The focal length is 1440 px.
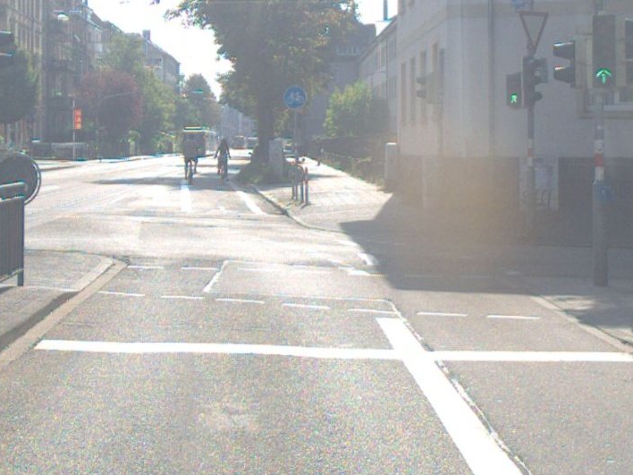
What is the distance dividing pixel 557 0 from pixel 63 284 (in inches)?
660

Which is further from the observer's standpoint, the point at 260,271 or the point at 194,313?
the point at 260,271

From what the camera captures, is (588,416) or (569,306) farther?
(569,306)

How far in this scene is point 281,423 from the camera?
327 inches

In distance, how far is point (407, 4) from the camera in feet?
129

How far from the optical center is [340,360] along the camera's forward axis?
10733 mm

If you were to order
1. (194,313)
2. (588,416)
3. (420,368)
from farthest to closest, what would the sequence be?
1. (194,313)
2. (420,368)
3. (588,416)

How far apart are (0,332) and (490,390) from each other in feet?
12.7

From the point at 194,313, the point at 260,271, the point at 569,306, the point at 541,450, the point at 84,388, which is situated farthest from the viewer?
the point at 260,271

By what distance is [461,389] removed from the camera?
9.57 metres

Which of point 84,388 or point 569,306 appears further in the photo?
point 569,306

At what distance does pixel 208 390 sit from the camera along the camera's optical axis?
926 cm

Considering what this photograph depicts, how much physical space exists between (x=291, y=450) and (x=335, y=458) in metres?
0.30

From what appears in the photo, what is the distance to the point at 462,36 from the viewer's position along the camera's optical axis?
30.2 meters

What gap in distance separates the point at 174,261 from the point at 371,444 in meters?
11.3

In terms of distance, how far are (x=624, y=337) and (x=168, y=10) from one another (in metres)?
61.0

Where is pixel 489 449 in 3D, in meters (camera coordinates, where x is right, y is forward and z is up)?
(0.91, 7.69, -1.06)

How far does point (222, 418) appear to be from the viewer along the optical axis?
842 centimetres

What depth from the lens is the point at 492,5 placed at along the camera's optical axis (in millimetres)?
29886

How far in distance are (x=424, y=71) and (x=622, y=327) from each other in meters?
23.1

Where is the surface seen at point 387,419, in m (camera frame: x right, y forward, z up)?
(0.41, 8.33, -0.99)

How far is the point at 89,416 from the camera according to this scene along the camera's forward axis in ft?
27.7

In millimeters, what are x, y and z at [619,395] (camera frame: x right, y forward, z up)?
(1953, 9454, -968)
